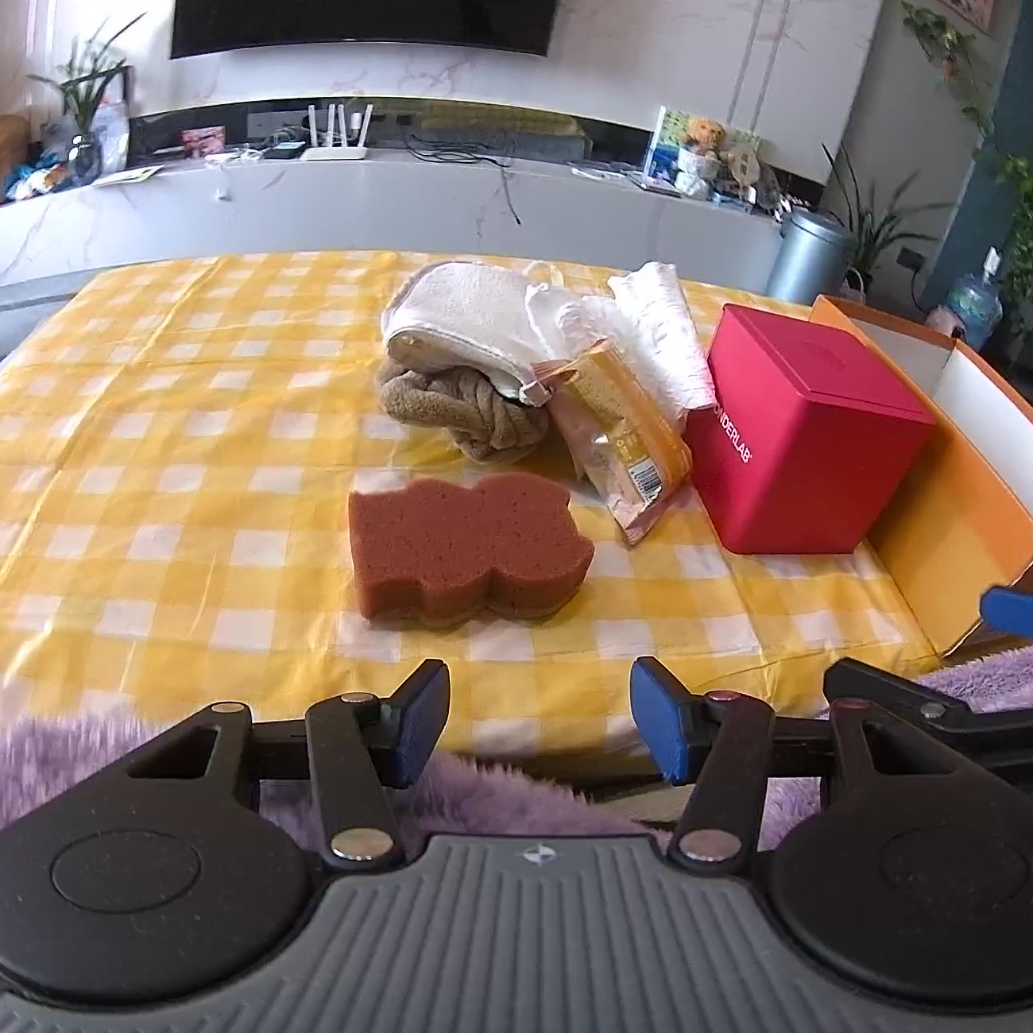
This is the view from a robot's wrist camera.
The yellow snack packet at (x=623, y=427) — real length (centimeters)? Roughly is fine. about 10 centimeters
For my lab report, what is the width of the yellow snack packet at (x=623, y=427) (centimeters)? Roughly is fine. about 6 centimeters
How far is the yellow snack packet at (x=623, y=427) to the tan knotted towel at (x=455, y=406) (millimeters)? about 98 millimeters
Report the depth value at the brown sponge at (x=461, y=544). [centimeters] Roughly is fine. about 29 centimeters
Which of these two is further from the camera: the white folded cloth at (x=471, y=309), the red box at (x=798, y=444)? the white folded cloth
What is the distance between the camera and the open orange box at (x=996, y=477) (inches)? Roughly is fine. about 11 inches
